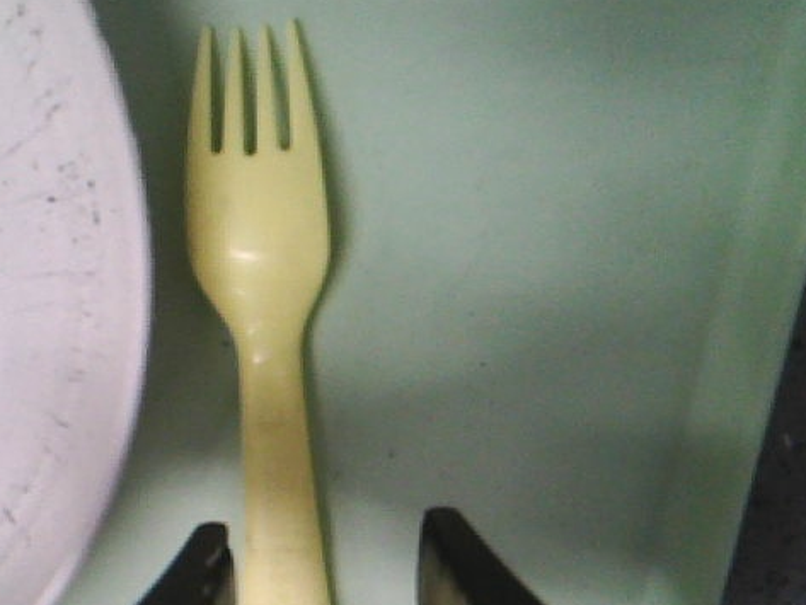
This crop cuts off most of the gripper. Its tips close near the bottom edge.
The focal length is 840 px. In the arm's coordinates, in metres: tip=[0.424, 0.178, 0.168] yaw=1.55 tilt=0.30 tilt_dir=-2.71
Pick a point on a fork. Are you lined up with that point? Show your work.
Fork: at (256, 200)
Where the gripper would land: (375, 489)
Offset right in the image ≈ -0.019 m
Offset up in the image ≈ 0.057 m
Image right, in the arm's axes = (cos(yaw), sin(yaw)) = (cos(1.55), sin(1.55)) = (0.021, 1.000)
Image up, in the arm's axes = (-sin(yaw), cos(yaw)) = (-1.000, 0.021)
Move = offset right × image right + offset up × image up = -0.019 × (0.021, 1.000) + 0.057 × (-1.000, 0.021) = (-0.057, -0.018) m
New position = tip + move = (0.424, 0.178) + (-0.057, -0.018) = (0.367, 0.160) m
Length of the move = √((-0.057)² + (-0.018)²) = 0.060 m
Lined up (within 0.02 m)? 0.060 ≥ 0.02, so no
